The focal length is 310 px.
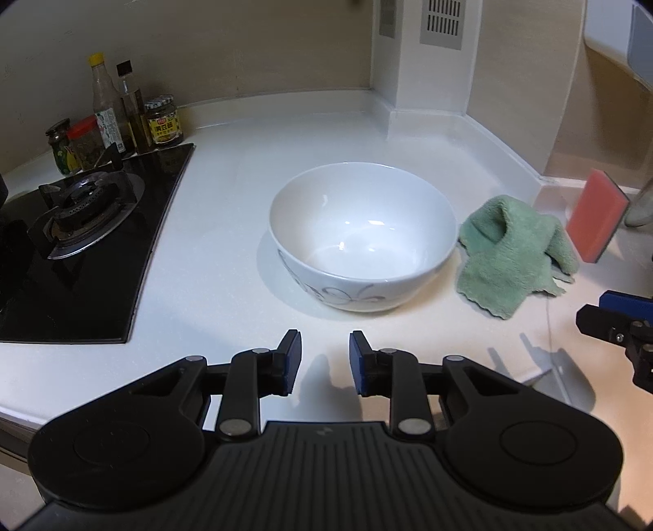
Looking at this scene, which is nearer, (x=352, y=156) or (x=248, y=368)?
(x=248, y=368)

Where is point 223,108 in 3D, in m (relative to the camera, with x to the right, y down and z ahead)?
(-0.210, -0.316, 0.523)

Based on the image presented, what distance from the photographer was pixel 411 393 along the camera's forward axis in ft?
0.249

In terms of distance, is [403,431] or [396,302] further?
[396,302]

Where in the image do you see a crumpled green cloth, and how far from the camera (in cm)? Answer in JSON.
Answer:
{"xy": [516, 253], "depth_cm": 22.5}

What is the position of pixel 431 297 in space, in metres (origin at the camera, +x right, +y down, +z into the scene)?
(0.090, 0.026, 0.266)

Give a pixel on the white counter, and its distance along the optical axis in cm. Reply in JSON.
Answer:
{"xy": [229, 253], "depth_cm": 30.3}

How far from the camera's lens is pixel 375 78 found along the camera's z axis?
1.674 ft

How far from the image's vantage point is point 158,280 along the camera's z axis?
0.278m

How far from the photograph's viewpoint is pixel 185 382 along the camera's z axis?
0.076 metres

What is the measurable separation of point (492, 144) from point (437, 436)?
1.539 ft

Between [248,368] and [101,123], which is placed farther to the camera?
[101,123]

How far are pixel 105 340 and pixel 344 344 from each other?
0.717 ft

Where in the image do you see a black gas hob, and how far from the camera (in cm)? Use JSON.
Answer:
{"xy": [78, 241], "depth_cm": 30.0}

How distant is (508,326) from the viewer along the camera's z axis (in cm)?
24.2

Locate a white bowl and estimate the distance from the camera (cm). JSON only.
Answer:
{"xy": [361, 235], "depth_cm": 30.8}

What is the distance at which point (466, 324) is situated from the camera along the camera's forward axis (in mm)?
246

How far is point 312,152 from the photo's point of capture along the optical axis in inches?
17.53

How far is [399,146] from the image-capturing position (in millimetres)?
470

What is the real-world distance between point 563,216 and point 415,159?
0.811ft

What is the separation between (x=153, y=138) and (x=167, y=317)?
1.337 feet
